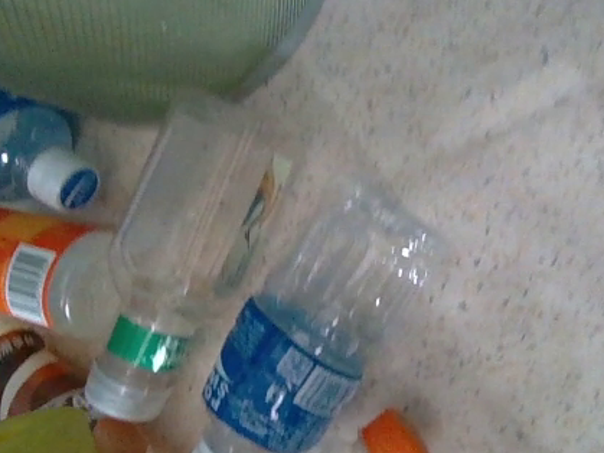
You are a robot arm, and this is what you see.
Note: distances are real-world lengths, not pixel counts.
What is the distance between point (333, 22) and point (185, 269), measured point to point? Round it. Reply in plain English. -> ~16 cm
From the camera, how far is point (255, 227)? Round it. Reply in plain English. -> It's 29 cm away.
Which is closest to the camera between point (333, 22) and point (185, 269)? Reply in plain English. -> Point (185, 269) is closest.
